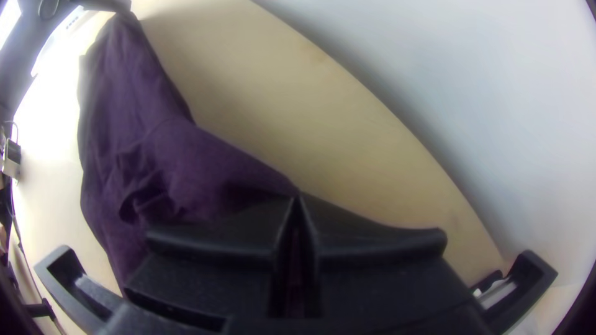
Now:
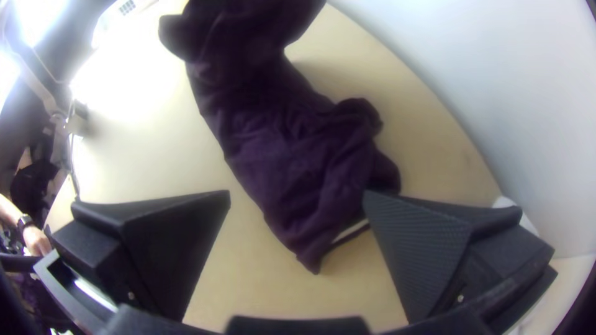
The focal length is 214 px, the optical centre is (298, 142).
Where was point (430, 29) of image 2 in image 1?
[401, 29]
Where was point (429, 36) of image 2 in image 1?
[400, 40]
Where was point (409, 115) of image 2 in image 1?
[362, 174]
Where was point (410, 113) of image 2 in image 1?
[365, 170]
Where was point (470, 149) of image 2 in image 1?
[460, 208]
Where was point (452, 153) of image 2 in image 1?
[432, 222]
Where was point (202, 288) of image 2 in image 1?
out of view
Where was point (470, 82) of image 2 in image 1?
[461, 104]
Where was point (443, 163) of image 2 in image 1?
hidden
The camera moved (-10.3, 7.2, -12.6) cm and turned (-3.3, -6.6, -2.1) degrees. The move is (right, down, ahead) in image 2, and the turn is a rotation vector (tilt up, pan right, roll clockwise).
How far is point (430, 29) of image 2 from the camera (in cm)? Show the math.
In image 1: (401, 29)
Lens distortion: too large to triangulate
Depth by eye ≈ 36.1 cm
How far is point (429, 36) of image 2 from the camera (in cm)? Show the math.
In image 1: (400, 40)
Lens distortion: too large to triangulate
Depth by eye ≈ 37.6 cm
